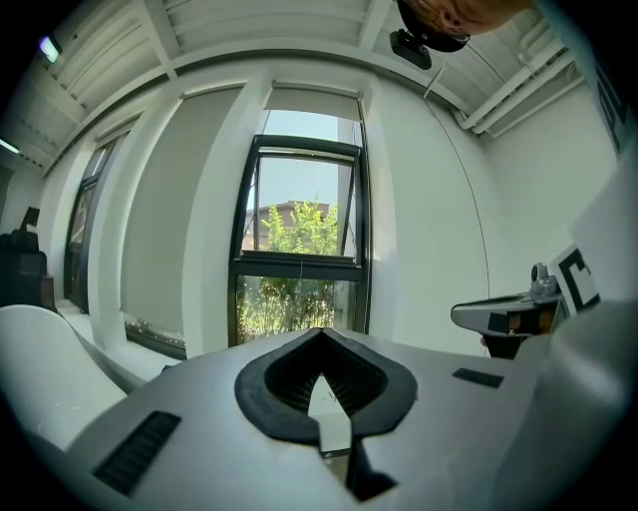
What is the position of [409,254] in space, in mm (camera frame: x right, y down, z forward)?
(380, -5, 589)

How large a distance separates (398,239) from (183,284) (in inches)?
34.19

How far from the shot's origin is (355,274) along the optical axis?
0.83 metres

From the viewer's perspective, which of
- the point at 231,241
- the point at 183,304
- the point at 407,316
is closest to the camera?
the point at 183,304

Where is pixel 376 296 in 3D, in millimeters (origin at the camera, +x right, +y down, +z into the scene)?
(290, 216, 736)

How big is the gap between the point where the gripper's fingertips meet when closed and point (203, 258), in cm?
58.4

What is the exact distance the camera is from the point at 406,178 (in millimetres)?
632

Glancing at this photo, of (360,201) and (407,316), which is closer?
(407,316)

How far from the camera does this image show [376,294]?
2.418 ft

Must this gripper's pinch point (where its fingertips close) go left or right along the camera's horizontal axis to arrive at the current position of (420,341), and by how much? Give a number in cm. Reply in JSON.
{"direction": "right", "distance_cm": 45.1}

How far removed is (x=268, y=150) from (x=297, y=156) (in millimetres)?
200

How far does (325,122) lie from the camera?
3.326 feet

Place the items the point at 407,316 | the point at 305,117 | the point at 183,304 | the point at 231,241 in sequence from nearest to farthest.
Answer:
the point at 183,304 → the point at 407,316 → the point at 231,241 → the point at 305,117

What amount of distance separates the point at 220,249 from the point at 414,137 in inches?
48.89

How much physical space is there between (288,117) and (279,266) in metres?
1.23

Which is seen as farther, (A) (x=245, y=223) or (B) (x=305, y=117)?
(B) (x=305, y=117)

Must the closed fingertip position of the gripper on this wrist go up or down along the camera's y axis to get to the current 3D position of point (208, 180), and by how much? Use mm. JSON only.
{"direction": "up", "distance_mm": 363}

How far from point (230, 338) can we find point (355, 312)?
2.427 feet

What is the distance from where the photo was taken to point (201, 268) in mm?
475

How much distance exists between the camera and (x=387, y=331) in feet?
1.99

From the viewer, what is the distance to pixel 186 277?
1.482 ft

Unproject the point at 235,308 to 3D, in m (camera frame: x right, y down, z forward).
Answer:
(-0.491, 0.314, 0.784)

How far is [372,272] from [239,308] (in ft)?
2.63

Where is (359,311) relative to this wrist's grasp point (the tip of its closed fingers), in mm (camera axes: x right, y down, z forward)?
(223, 282, 731)

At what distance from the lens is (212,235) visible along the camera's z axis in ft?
1.77

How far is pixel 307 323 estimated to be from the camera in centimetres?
87.2

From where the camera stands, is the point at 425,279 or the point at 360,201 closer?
the point at 425,279
